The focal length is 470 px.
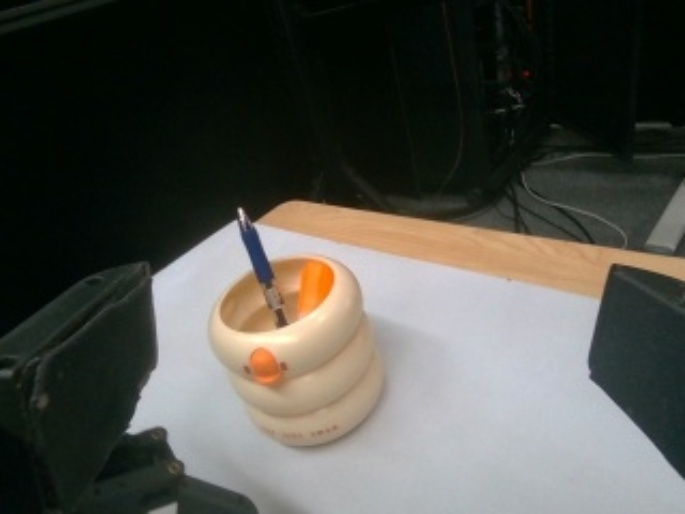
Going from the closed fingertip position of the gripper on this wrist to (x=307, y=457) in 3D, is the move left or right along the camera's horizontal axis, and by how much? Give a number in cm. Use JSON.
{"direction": "left", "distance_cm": 2.8}

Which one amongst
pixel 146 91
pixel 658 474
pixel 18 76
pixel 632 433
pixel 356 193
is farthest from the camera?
pixel 356 193

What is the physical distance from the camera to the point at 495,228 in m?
1.61

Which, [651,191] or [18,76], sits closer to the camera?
[18,76]

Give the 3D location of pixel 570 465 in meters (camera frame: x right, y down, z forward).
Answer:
(0.125, 0.115, 0.260)

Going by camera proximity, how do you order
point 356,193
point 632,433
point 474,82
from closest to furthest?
point 632,433, point 474,82, point 356,193

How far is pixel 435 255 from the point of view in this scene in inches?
19.59

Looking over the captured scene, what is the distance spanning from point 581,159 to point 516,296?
1.69 m

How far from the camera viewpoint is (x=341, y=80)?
153.6 cm

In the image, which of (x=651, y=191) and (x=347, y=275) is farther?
(x=651, y=191)

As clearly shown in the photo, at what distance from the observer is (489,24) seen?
1.77 metres

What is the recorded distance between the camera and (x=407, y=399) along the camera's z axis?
0.33 meters

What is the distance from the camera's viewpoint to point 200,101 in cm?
129.7

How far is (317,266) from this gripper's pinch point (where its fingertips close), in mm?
207

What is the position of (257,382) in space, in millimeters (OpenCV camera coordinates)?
(-49, 72, 267)

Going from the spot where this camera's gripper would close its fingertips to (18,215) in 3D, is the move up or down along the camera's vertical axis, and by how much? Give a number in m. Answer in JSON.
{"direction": "up", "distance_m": 0.100}

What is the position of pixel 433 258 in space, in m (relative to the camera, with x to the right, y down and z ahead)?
(0.095, 0.001, 0.494)

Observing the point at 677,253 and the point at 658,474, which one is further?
the point at 677,253

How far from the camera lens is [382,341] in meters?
0.38

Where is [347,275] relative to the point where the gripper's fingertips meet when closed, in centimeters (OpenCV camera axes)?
(-0.1, 0.5, 18.8)

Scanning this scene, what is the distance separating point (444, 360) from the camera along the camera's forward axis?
34.6cm

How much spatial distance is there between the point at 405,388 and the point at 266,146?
1.30m

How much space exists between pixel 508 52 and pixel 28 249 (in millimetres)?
1749

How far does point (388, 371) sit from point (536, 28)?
1.88m

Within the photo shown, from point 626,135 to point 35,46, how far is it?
162.5cm

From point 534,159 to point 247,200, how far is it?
1.20 m

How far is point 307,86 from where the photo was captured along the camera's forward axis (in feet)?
4.82
